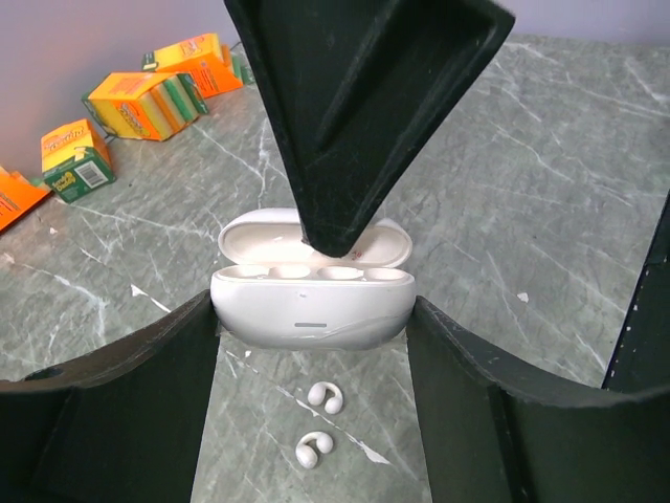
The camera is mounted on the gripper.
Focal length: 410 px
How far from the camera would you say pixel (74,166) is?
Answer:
About 0.536 m.
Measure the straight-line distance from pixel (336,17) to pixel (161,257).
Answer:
Just about 0.420 m.
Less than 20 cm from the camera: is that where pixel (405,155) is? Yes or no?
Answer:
Yes
